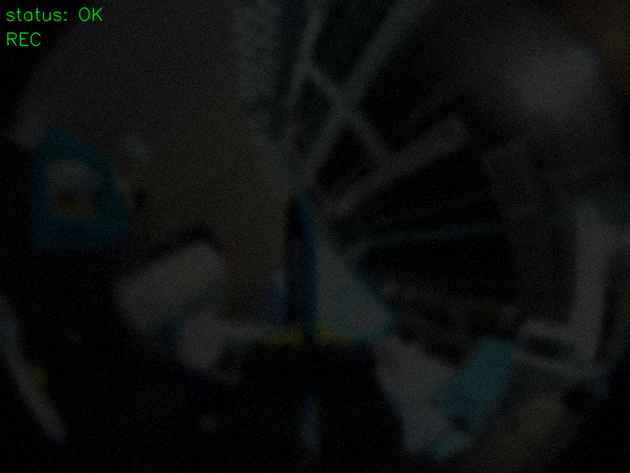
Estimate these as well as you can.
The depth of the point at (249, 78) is four hundred thirty-seven centimetres.
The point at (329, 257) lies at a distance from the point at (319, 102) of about five hundred thirty-two centimetres.
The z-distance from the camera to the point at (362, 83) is three hundred forty-eight centimetres.
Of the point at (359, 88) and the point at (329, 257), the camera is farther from the point at (359, 88).
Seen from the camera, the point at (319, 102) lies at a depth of five hundred nineteen centimetres.
